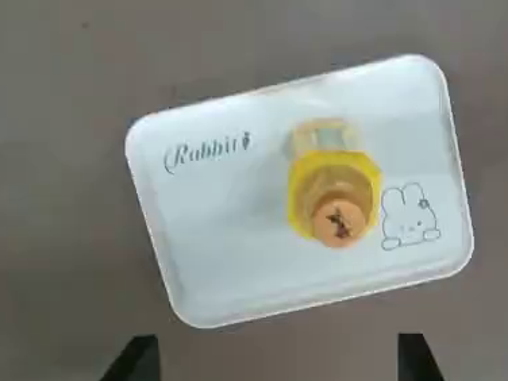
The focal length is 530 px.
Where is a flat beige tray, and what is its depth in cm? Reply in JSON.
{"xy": [216, 242], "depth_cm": 51.5}
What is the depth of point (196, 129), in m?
0.494
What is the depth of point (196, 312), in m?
0.526
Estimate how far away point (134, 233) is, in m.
0.514
